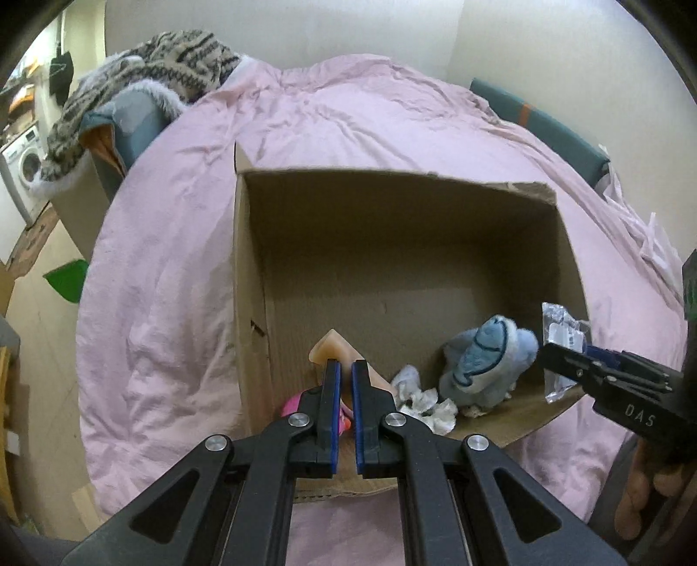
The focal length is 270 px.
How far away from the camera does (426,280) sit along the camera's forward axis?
0.833 ft

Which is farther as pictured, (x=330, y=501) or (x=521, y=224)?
(x=521, y=224)

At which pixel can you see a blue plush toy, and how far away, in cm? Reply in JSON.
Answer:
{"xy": [484, 366], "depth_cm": 17.0}

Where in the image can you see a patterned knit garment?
(174, 61)

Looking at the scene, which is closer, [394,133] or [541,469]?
[541,469]

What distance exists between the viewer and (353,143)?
554mm

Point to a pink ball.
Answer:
[290,407]

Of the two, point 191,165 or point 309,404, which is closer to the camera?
point 309,404

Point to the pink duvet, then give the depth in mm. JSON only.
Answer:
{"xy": [174, 270], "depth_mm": 254}

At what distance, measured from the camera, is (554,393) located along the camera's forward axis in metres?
0.142

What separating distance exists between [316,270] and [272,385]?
0.106 metres

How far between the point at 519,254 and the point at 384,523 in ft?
0.980

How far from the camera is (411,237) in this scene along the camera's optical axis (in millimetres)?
248

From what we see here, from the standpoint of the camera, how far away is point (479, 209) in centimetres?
20.2

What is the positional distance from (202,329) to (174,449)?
11.8 cm

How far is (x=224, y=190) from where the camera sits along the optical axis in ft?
1.144

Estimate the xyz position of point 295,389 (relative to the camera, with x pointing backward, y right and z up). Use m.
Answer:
(-0.206, -0.040, -0.076)

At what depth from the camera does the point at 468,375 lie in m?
0.179

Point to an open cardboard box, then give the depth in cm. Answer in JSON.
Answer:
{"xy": [392, 218], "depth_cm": 20.9}

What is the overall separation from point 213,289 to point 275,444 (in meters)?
0.226

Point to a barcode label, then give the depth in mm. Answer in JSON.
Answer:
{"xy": [560, 329], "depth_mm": 148}

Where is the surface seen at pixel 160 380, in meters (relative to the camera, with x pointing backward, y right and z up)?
(-0.198, -0.171, -0.079)

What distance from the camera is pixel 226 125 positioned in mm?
494
